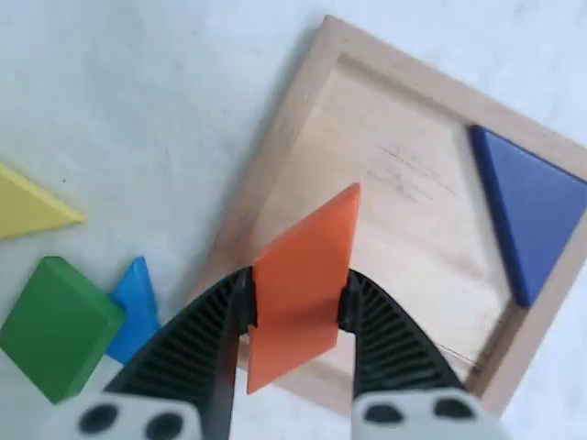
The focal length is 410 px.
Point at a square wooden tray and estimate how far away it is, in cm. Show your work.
Position in the image: (370, 116)
Edge pixels: (259, 151), (561, 303)
Span in the image = √((561 - 259)² + (303 - 151)²) = 338 px
Physical span ≈ 12.6 cm
Depth = focal length × physical span / span in the image = 410 × 12.6 / 338 = 15.3 cm
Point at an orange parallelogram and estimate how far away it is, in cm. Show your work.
Position in the image: (300, 270)
Edge pixels: (254, 279), (339, 294)
Span in the image = √((339 - 254)² + (294 - 279)²) = 86 px
Physical span ≈ 2.6 cm
Depth = focal length × physical span / span in the image = 410 × 2.6 / 86 = 12.4 cm
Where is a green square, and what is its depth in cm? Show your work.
Position in the image: (61, 324)
Edge pixels: (28, 376), (89, 281)
Span in the image = √((89 - 28)² + (376 - 281)²) = 113 px
Physical span ≈ 3.8 cm
Depth = focal length × physical span / span in the image = 410 × 3.8 / 113 = 13.8 cm
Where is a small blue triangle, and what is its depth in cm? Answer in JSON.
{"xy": [537, 201], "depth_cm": 15.2}
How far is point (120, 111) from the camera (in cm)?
14.5
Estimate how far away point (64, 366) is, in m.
0.140
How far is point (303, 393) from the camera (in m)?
0.158
